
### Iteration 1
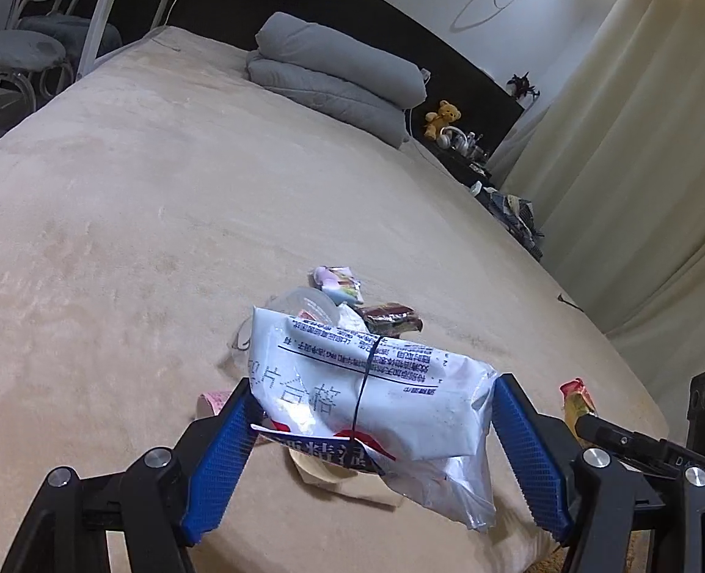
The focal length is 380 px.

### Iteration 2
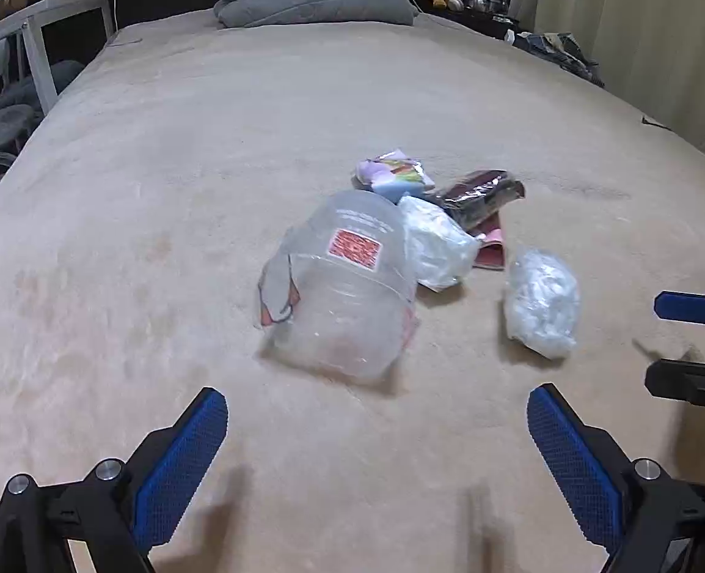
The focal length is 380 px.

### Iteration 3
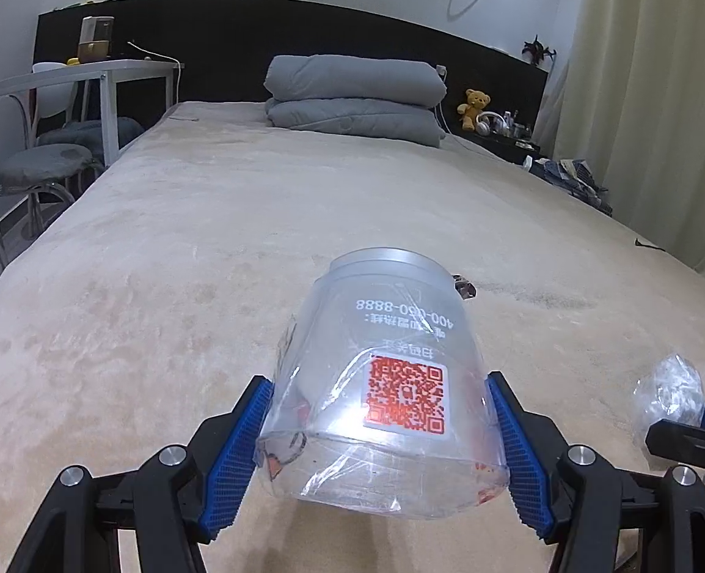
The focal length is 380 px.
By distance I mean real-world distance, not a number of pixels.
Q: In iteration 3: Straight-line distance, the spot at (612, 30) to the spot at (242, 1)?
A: ~1870 mm
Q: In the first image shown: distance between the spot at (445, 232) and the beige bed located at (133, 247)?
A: ~652 mm
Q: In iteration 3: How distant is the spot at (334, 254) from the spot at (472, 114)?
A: ~1901 mm
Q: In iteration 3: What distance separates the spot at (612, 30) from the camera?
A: ~1256 mm
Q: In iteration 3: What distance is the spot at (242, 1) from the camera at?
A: ~1386 mm
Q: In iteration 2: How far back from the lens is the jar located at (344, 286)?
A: ~143 mm
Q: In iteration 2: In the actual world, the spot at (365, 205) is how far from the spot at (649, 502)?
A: ~162 mm
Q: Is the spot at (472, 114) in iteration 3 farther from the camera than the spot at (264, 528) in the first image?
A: Yes
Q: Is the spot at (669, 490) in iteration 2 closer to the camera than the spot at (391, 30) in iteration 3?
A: Yes
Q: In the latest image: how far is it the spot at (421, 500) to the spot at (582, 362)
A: ~333 mm
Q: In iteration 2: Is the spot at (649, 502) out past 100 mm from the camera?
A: No
